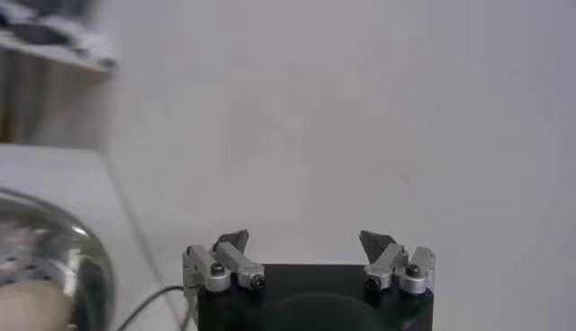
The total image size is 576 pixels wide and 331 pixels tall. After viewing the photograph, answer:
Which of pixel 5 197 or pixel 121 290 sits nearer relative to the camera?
pixel 5 197

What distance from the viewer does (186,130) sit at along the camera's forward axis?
54.7cm

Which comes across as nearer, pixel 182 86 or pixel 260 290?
pixel 260 290

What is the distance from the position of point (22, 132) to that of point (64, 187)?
30.80 inches

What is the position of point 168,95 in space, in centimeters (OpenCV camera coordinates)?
(-24.9, -14.4, 59.6)

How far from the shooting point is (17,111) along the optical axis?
112.3 cm

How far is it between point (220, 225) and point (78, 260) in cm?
19.2

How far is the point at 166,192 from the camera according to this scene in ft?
1.914

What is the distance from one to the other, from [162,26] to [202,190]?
385mm

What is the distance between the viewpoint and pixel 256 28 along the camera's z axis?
42.8cm

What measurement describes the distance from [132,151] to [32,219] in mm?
380

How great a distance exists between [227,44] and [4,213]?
362 mm

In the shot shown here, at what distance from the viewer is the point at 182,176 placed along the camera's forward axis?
549 millimetres

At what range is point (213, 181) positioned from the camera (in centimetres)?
48.5

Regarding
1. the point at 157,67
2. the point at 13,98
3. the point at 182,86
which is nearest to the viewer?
the point at 182,86

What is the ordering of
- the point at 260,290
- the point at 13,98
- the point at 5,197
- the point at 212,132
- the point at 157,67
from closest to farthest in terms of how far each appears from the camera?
1. the point at 260,290
2. the point at 5,197
3. the point at 212,132
4. the point at 157,67
5. the point at 13,98

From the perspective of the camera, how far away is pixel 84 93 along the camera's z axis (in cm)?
87.7

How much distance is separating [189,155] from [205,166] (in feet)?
0.190

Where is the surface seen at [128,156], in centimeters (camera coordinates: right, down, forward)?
(-39.3, -2.4, 70.7)

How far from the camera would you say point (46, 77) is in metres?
1.068

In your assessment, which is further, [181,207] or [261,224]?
[181,207]

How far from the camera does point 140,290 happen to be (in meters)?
0.547

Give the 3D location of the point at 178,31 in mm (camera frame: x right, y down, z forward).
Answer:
(-221, -267, 575)
